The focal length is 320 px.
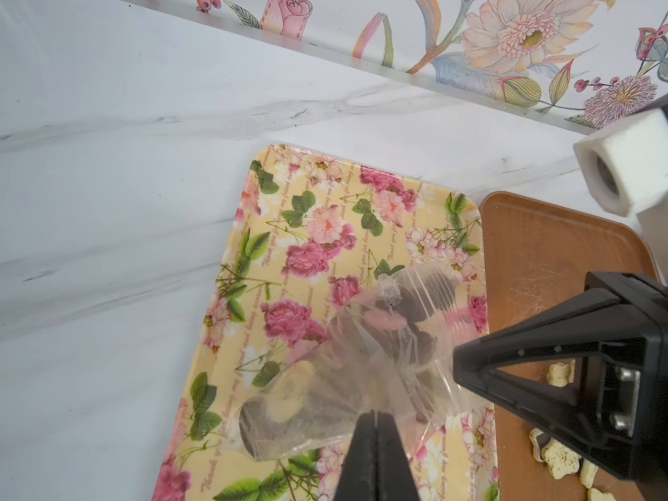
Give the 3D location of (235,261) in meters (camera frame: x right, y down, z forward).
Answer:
(-0.070, 0.007, 0.249)

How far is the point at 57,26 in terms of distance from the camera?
314 millimetres

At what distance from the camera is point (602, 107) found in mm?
408

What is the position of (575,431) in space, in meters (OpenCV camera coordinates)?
(0.103, 0.072, 0.123)

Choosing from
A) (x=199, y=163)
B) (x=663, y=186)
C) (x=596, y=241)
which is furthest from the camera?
(x=596, y=241)

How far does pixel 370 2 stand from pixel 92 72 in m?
0.266

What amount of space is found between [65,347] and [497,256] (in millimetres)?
333

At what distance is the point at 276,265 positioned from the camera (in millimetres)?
259

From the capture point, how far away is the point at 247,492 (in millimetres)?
202

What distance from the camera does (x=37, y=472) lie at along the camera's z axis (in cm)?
19.7

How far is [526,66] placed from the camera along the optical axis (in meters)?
0.375

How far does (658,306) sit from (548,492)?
19.2 centimetres

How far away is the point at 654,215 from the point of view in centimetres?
10.6

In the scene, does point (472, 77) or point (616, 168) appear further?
point (472, 77)

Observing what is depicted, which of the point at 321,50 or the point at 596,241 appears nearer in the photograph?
the point at 596,241

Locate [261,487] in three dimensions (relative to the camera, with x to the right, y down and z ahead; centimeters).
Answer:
(-4.2, 13.5, 20.4)

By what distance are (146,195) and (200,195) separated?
0.121ft

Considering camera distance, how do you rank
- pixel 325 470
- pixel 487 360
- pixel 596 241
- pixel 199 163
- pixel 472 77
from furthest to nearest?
1. pixel 472 77
2. pixel 596 241
3. pixel 199 163
4. pixel 325 470
5. pixel 487 360

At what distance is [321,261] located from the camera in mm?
264

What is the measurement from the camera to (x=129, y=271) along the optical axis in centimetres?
24.4

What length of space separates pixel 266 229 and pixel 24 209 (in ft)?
0.514

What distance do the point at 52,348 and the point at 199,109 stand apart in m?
0.199
